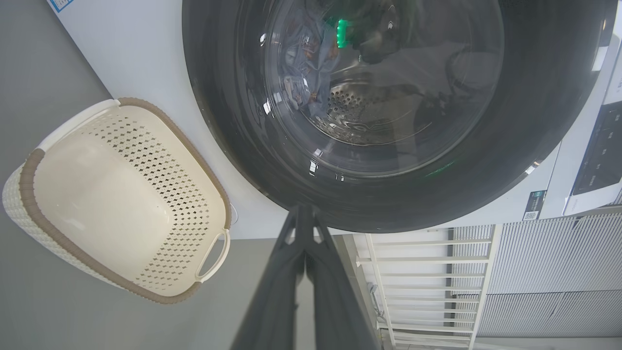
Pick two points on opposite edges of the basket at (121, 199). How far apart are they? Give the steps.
Real size ≈ 28.5 cm
Endpoints: (53, 131), (203, 281)
Size in pixels = √((203 − 53)² + (281 − 131)²) = 212 px
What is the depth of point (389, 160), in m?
0.365
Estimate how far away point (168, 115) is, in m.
0.391
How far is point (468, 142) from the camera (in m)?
0.299
